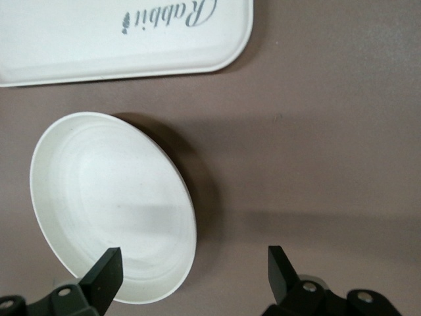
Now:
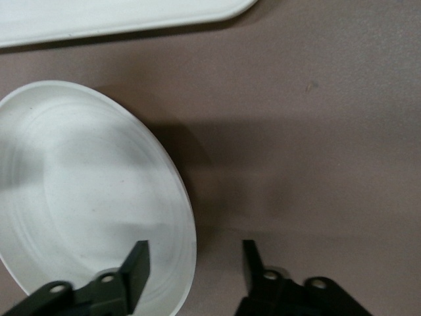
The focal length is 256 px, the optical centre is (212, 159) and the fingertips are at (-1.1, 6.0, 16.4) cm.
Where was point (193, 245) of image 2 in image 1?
[195, 228]
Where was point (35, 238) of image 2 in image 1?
[72, 228]
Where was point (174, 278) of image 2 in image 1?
[182, 254]
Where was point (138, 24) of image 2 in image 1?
[152, 72]
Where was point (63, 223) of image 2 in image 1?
[94, 216]
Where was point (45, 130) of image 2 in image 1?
[81, 144]
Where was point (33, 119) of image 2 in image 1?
[73, 136]
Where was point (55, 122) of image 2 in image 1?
[89, 138]
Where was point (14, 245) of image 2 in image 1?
[57, 233]
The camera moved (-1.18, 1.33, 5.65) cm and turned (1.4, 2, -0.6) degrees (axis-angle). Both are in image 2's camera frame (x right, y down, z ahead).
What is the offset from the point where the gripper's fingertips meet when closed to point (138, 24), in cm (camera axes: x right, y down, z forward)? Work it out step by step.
Same point in image 1: (152, 72)
Lens distortion: small
Without the rotation = (152, 72) rotated by (-1.4, -2, 0.6) degrees = (144, 78)
Shift in y = 78 - 24 = 54 px
Pixels from centre = 78 - 159 = -81 px
Depth = (focal length * move down - pixels from centre * move ahead) / shift = (256 * 1.33 - (-81) * 5.65) / 54 = (340.48 - (-457.65)) / 54 = 798.13 / 54 = 14.8 cm
Right of the camera = (x - centre x) * depth / focal length = (138 - 212) * 14.8 / 256 = -4.3 cm
Down from the camera = (y - centre y) * depth / focal length = (24 - 159) * 14.8 / 256 = -7.8 cm
From the fingertips = (right, down, depth) - fingertips = (-4.3, -7.8, 14.8) - (-1.1, 6.0, 16.4) = (-3.2, -13.8, -1.6) cm
Between the fingers? no
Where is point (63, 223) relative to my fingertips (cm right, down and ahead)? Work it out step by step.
Same point in image 1: (94, 216)
Lens distortion: small
Without the rotation = (94, 216) rotated by (-1.4, -2, 0.6) degrees = (82, 222)
Shift in x = 82 - 63 = 19 px
Pixels from centre = 82 - 212 = -130 px
Depth = (focal length * move right - pixels from centre * move ahead) / shift = (256 * (-1.18) - (-130) * 5.65) / 19 = (-302.08 - (-734.5)) / 19 = 432.42 / 19 = 22.8 cm
Right of the camera: about -13.5 cm
Down from the camera: about 5.8 cm
From the fingertips = (right, down, depth) - fingertips = (-13.5, 5.8, 22.8) - (-1.1, 6.0, 16.4) = (-12.4, -0.2, 6.4) cm
Between the fingers? no
